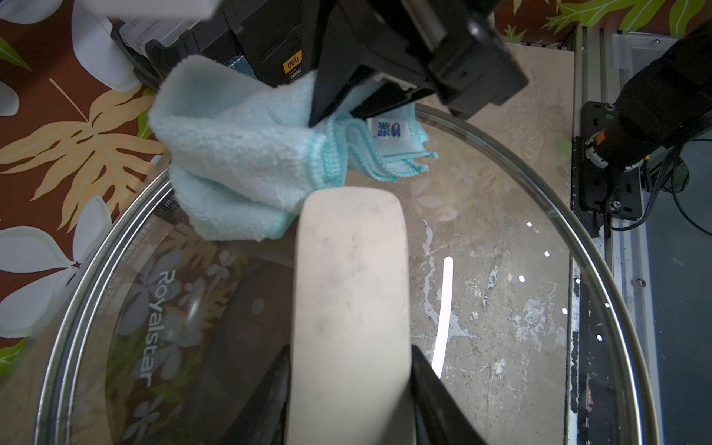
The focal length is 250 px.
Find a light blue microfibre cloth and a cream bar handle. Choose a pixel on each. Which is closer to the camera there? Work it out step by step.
Light blue microfibre cloth: at (239, 154), depth ~ 10.2 cm
Cream bar handle: at (351, 289), depth ~ 8.0 cm
Compare the depths: 8.0 < 10.2
Answer: cream bar handle
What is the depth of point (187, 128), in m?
0.11
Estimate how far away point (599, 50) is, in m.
0.49
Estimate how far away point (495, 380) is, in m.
0.30
